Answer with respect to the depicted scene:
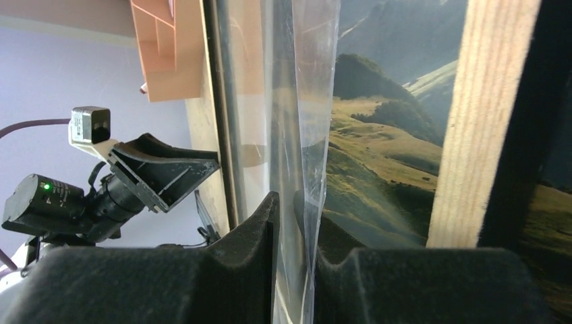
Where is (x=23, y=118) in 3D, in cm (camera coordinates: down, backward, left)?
(-11.1, -66.1, 61.1)

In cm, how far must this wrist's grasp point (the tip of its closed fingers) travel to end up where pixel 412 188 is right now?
6.0

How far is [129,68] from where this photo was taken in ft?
2.380

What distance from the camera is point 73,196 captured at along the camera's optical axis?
357mm

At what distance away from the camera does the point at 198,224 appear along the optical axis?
3.023 ft

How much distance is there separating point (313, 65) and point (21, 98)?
0.788 metres

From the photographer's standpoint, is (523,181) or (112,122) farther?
(112,122)

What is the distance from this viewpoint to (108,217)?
381mm

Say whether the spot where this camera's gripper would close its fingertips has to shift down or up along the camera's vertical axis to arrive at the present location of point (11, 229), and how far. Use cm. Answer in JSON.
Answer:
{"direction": "down", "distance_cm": 5.8}

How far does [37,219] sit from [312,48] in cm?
36.6

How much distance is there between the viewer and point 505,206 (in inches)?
3.25

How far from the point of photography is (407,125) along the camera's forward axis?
0.117 metres

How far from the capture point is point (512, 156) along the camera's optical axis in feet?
0.257

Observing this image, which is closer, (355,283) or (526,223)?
(355,283)

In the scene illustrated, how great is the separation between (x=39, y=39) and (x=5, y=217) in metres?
0.515

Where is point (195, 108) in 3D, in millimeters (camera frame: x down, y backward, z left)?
(-127, -633, 207)

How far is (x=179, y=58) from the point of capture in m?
0.453

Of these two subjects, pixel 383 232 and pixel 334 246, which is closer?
pixel 334 246

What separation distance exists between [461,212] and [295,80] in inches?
5.35

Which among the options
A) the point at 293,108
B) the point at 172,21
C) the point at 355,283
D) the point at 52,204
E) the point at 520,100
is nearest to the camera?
the point at 355,283

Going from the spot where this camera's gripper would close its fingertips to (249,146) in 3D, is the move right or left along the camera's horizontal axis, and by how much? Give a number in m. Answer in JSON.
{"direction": "left", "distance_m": 0.042}

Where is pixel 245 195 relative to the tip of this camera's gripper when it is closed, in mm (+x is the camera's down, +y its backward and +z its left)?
(20, -211, 55)

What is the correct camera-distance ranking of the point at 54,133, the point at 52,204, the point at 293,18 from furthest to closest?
the point at 54,133 → the point at 52,204 → the point at 293,18

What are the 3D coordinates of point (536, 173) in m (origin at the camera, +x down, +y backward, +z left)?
(0.002, -0.078, -0.066)

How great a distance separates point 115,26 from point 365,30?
502 mm

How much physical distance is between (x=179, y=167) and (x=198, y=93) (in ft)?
0.778

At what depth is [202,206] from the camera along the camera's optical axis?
0.825 metres
